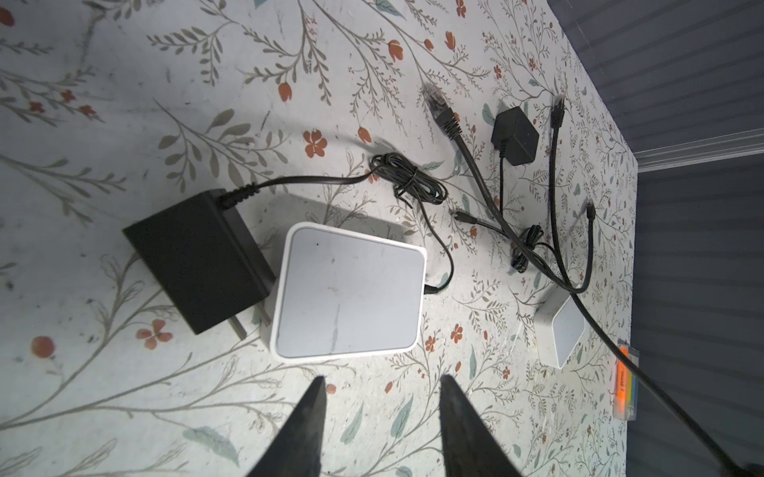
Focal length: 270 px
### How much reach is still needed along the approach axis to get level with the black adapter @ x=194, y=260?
~0.034 m

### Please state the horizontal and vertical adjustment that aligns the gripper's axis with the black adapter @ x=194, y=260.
0.076 m to the left, then 0.031 m up

